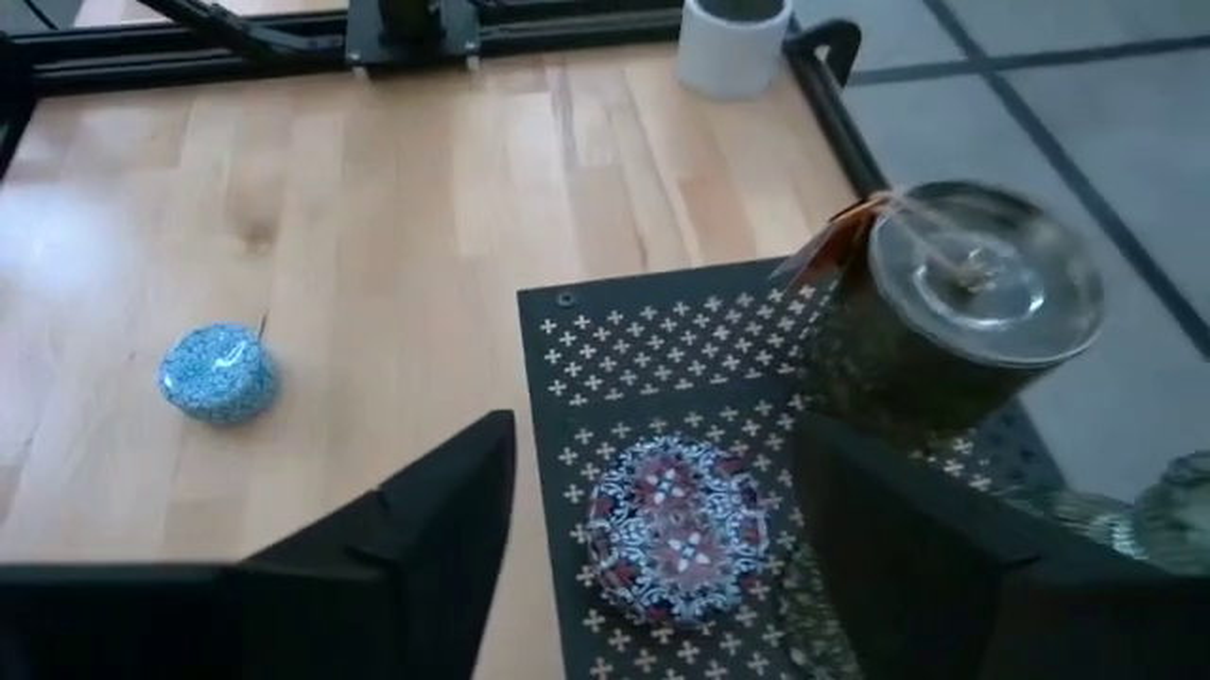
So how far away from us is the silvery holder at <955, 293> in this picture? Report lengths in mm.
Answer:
Somewhere near 201 millimeters.
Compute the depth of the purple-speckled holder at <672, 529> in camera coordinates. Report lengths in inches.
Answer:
The purple-speckled holder at <672, 529> sits about 8.0 inches away.
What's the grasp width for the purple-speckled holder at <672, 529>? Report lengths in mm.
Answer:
About 60 millimeters.
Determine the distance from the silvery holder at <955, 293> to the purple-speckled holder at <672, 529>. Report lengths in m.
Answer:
Somewhere around 0.122 meters.
